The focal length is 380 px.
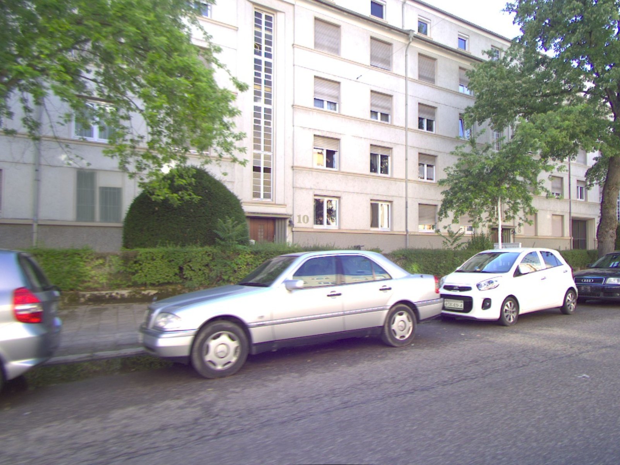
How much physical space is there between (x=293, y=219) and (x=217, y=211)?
8.01 metres

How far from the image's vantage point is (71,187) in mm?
15433

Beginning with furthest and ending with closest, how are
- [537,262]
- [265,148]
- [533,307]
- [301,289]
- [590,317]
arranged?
1. [265,148]
2. [533,307]
3. [537,262]
4. [590,317]
5. [301,289]

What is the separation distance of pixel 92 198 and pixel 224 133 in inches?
352

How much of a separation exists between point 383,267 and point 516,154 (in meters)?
10.5

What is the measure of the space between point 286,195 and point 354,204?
3991 mm

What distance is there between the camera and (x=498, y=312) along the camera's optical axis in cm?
704

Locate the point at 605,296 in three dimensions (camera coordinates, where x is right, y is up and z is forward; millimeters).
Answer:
(8194, -1701, 10002)

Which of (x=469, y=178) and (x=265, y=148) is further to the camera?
(x=265, y=148)

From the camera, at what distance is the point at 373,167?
21876 mm

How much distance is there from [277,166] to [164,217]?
29.6 feet

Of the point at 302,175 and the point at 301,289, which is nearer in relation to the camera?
the point at 301,289

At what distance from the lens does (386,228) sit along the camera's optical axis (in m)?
21.8

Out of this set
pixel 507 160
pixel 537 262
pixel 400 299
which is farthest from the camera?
pixel 507 160

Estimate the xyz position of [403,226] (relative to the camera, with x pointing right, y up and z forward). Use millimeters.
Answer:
(5564, 348, 22389)

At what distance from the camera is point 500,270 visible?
7.23 metres

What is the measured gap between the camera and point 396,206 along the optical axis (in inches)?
877

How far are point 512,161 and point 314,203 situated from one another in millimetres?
12821

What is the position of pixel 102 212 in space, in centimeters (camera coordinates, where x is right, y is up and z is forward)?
(-825, 74, 1584)

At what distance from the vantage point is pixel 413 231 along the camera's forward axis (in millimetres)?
22777

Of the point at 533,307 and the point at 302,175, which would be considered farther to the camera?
the point at 302,175

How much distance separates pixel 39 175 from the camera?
1485 centimetres

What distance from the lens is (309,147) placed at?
1980 cm
